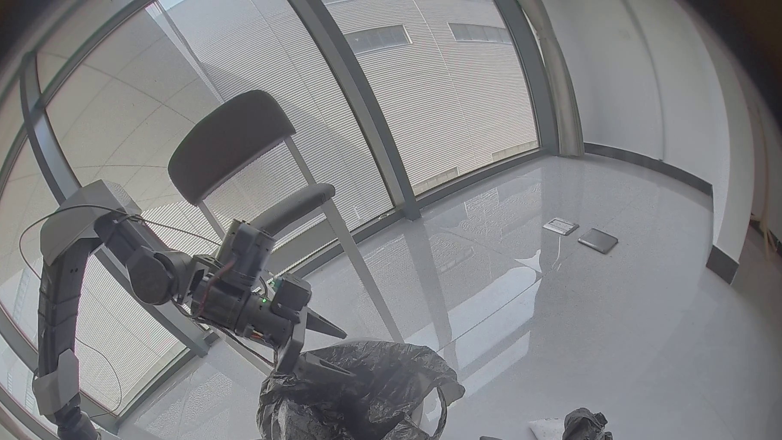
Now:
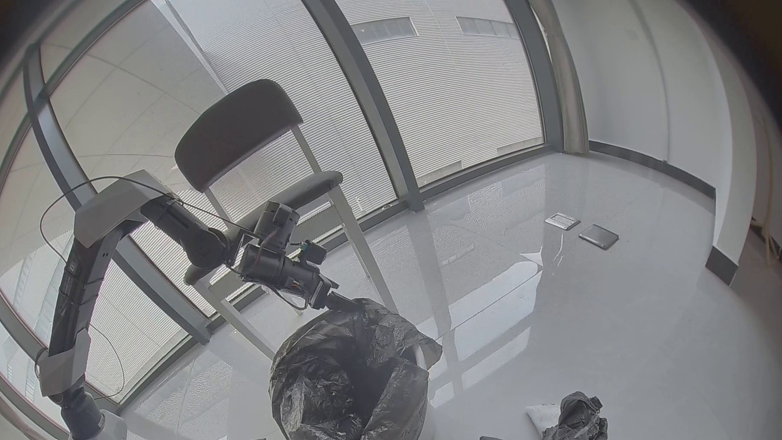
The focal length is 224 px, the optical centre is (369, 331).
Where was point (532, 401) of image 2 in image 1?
[535, 415]
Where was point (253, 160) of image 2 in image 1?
[248, 172]
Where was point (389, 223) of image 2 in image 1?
[386, 232]
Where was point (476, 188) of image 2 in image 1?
[472, 195]
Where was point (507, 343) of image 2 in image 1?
[508, 353]
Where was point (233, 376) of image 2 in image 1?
[231, 389]
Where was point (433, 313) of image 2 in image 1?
[432, 321]
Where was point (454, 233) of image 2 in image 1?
[451, 241]
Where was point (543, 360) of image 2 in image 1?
[545, 370]
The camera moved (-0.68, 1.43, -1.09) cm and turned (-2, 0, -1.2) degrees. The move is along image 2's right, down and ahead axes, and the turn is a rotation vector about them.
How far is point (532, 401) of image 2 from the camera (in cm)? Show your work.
Same point in image 1: (535, 415)
Lens distortion: too large to triangulate
Depth ~ 38.3 cm
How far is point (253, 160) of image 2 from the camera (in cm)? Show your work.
Same point in image 1: (248, 172)
Lens distortion: too large to triangulate
Depth ~ 88.2 cm
